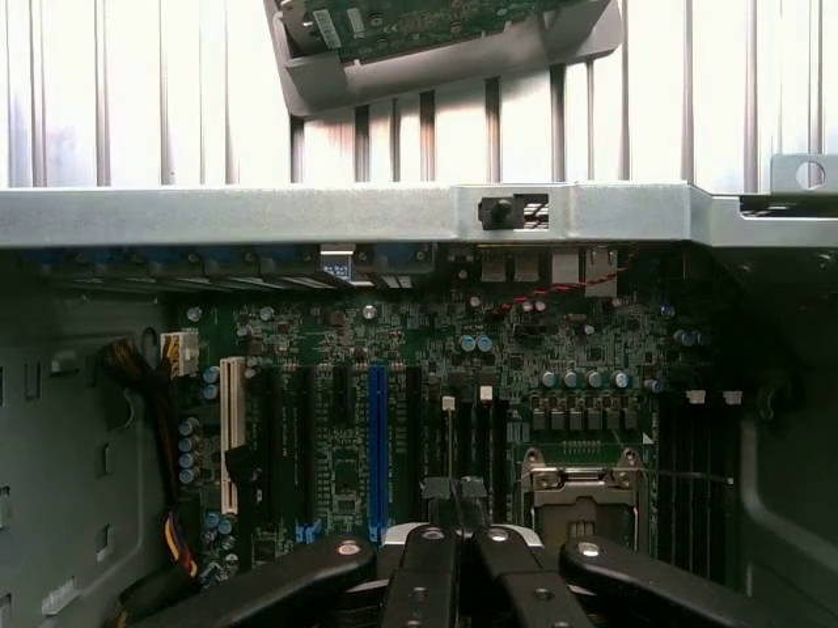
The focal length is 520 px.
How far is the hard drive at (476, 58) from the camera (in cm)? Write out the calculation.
Real size ≈ 18.6 cm
Edges: (276, 58), (592, 58)
Size in the image = 592 − 276 = 316 px
Distance from the camera = focal length × real size / size in the image = 520 × 18.6 / 316 = 30.6 cm
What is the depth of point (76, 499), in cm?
21.9
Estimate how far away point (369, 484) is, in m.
0.294
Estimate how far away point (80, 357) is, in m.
0.222
